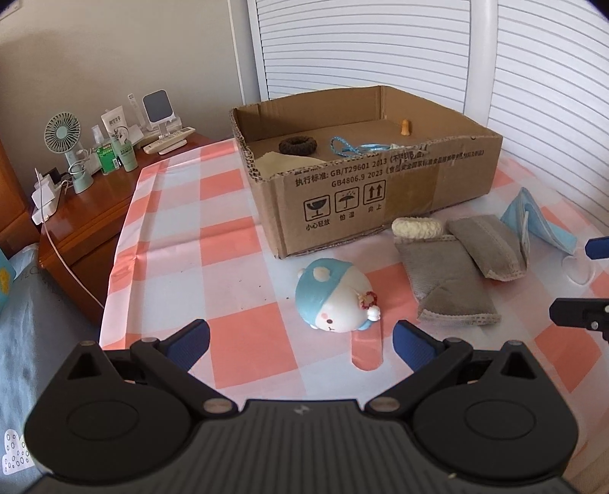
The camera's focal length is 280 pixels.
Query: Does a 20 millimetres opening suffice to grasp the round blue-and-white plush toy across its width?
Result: no
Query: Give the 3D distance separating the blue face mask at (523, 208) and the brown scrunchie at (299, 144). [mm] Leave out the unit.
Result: 253
